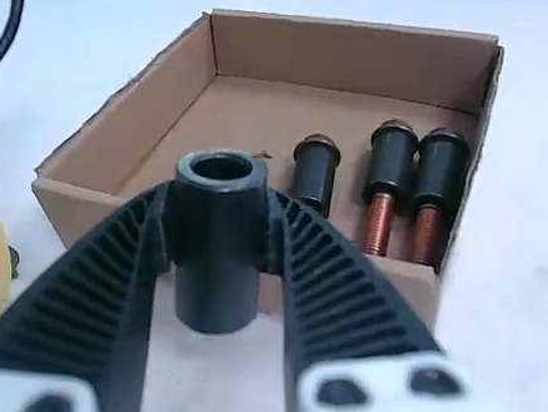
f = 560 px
How wide is the upright black sleeve from the gripper's point of view (centimeters)? Number only. 2.0
Camera-wise, the box or the upright black sleeve, which is closer? upright black sleeve
how long the upright black sleeve in real life
Answer in centimeters. Number only. 4.1
